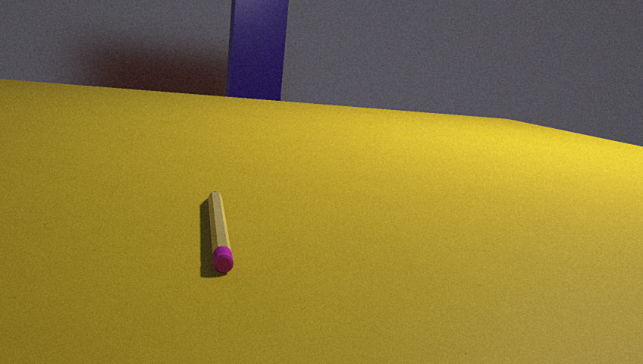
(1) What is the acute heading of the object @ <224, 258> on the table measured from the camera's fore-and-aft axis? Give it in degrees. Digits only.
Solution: 13
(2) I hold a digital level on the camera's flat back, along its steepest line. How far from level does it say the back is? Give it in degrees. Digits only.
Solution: 78
